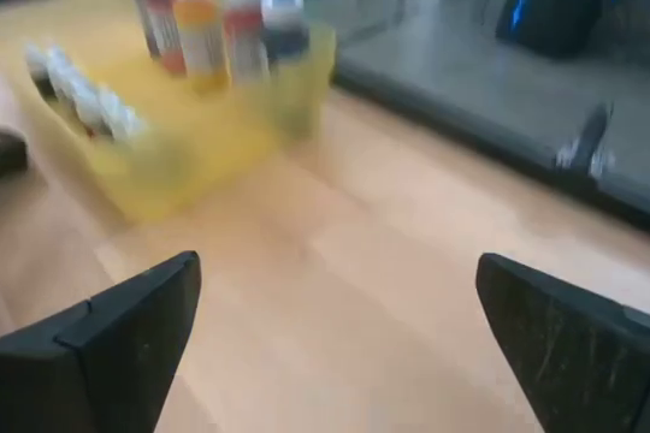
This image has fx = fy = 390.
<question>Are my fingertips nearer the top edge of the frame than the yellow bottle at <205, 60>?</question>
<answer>No.</answer>
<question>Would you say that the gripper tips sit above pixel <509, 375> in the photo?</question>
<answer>Yes.</answer>
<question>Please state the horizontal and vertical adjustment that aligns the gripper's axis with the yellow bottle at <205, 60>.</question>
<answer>0.093 meters left and 0.064 meters up.</answer>
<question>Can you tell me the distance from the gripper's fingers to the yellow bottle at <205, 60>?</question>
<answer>0.282 meters.</answer>
